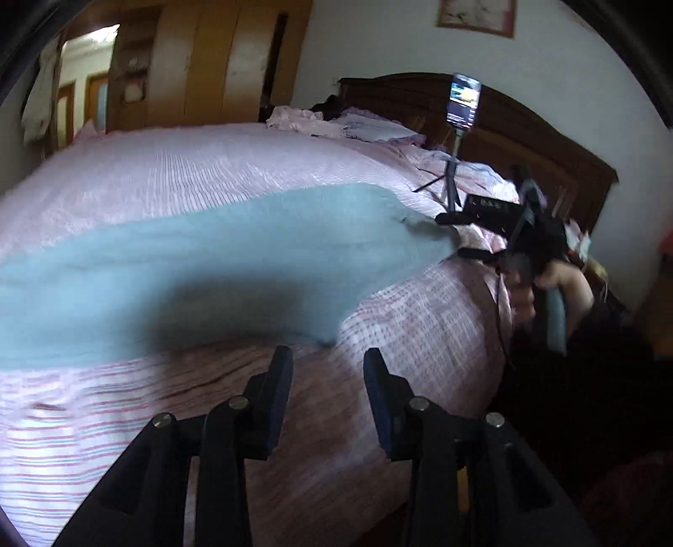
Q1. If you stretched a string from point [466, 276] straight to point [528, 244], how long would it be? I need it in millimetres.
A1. 108 mm

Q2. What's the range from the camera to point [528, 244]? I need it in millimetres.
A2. 200 mm

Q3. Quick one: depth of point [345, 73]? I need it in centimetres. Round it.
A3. 177 cm

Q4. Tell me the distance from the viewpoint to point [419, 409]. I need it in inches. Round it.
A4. 3 in

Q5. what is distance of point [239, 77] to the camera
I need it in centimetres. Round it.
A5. 191 cm

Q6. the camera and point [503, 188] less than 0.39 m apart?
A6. no

